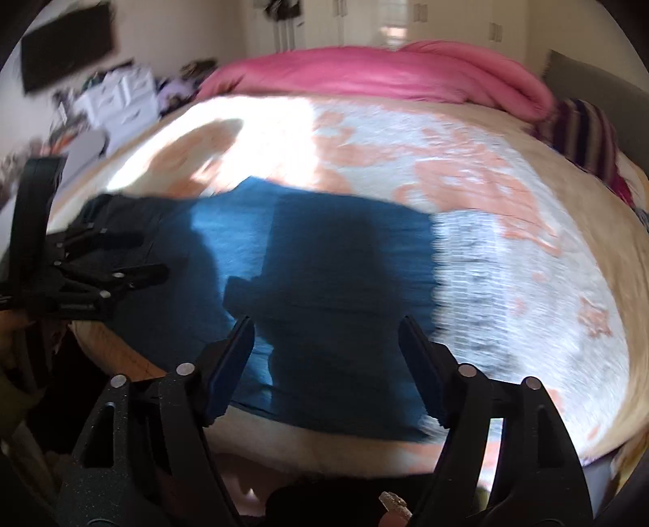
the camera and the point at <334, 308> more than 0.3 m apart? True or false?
False
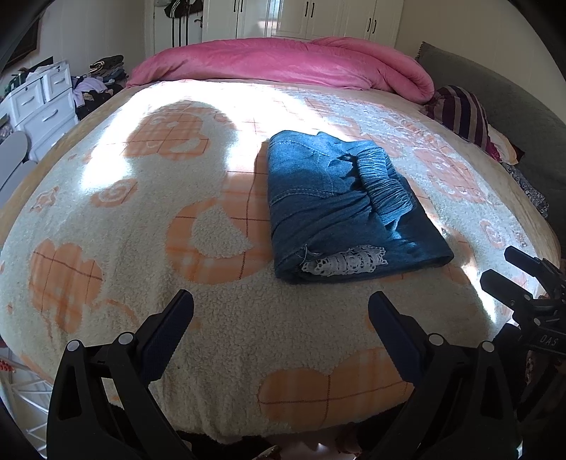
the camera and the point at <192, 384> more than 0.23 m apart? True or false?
False
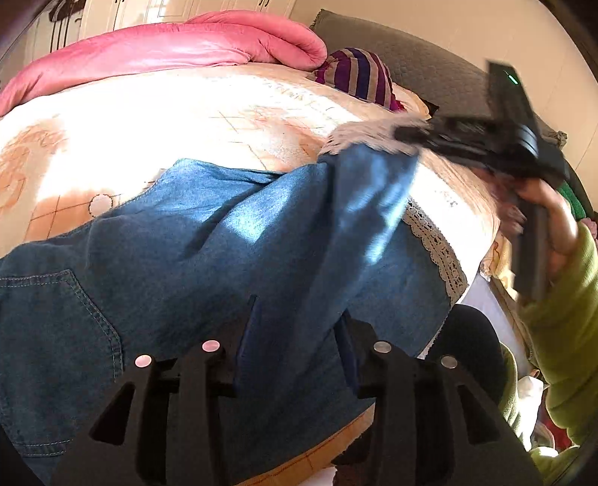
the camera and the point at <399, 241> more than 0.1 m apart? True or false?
True
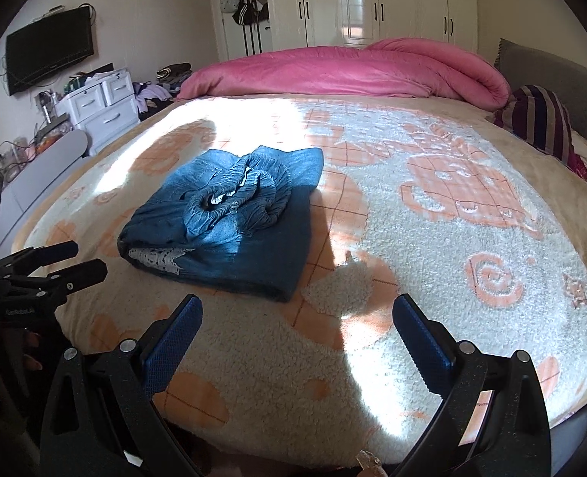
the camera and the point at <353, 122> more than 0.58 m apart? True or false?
False
